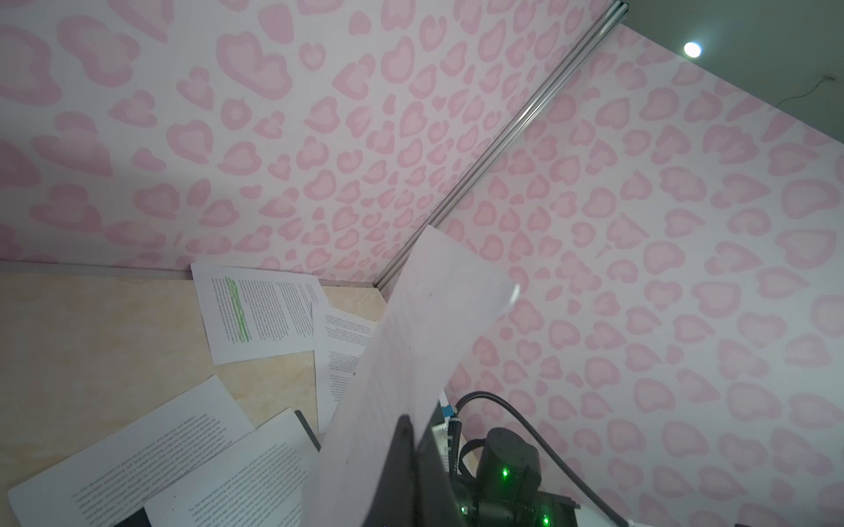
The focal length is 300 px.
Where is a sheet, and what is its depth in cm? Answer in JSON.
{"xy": [86, 492], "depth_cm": 30.4}
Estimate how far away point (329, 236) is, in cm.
73.7
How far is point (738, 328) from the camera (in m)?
0.578
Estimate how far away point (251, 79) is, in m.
0.421
